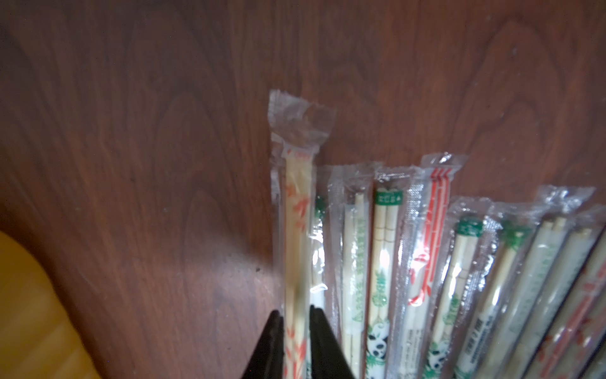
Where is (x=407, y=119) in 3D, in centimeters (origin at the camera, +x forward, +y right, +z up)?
(9.1, 4.6, 2.9)

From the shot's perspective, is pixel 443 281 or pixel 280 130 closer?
pixel 280 130

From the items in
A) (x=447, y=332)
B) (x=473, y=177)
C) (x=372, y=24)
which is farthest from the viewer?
(x=447, y=332)

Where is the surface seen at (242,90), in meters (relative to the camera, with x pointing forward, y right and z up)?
(0.083, -0.022, 0.037)

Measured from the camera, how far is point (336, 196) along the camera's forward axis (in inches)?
3.88

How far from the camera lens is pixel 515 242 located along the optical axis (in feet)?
0.361

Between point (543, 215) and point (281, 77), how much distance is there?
0.477ft

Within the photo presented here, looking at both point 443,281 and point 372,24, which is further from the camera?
point 443,281

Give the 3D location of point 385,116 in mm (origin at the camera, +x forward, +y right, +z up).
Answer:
(90, 36, 30)

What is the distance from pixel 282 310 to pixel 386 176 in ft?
0.287

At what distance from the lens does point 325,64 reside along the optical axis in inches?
3.23

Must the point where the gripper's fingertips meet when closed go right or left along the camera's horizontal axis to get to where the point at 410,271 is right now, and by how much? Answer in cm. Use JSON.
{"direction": "right", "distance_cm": 5.8}

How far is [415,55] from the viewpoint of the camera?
8.3 centimetres

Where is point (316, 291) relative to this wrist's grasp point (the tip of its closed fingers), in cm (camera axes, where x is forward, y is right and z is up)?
(1.9, 0.9, 0.0)

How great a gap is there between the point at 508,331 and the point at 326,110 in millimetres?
167

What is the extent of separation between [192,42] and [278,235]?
0.082 meters

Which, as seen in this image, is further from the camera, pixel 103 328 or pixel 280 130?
pixel 103 328

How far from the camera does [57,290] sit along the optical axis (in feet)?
0.348

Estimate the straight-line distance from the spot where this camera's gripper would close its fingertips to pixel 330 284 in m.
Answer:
0.025

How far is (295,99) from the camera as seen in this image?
8.5 centimetres

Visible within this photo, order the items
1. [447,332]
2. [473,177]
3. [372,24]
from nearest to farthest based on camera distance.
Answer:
[372,24] → [473,177] → [447,332]

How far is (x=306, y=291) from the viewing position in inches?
3.45

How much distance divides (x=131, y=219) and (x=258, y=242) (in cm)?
5.8

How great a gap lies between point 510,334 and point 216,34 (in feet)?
0.707

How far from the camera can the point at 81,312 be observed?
0.367ft

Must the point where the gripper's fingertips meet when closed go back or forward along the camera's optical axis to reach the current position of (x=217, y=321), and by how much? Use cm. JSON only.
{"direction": "forward", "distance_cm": 2.5}

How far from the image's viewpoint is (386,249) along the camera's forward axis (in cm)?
10.7
